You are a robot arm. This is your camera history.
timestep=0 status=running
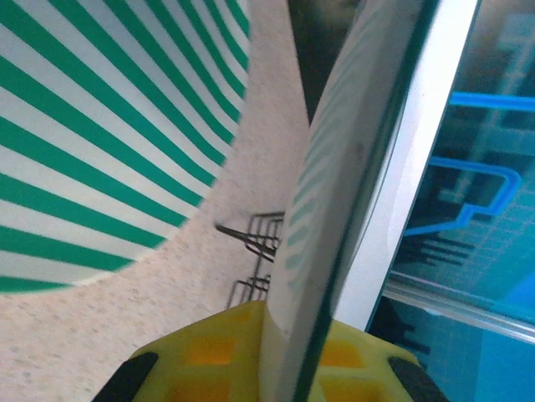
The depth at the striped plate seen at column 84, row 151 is 0.151 m.
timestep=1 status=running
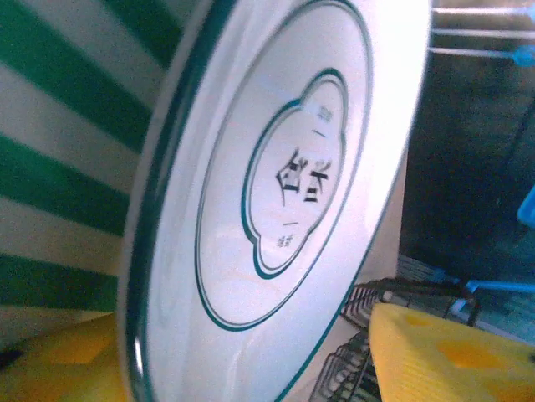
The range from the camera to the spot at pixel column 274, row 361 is 0.146 m.
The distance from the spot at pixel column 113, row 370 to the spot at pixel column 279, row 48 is 0.083 m.
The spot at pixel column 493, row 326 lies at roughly 0.745 m from the camera.
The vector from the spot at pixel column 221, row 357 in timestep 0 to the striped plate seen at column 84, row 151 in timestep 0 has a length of 0.124 m.
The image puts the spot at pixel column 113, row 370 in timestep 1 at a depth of 0.060 m.
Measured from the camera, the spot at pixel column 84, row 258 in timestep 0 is 0.167 m away.
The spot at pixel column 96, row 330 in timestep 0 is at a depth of 0.212 m.
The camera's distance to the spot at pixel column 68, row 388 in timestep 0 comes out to 0.202 m.
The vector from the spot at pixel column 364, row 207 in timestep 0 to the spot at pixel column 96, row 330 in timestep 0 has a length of 0.223 m.
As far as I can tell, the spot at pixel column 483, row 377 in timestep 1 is 0.057 m from the camera.
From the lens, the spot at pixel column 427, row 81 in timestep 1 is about 0.326 m away.
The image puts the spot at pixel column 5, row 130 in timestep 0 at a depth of 0.121 m.
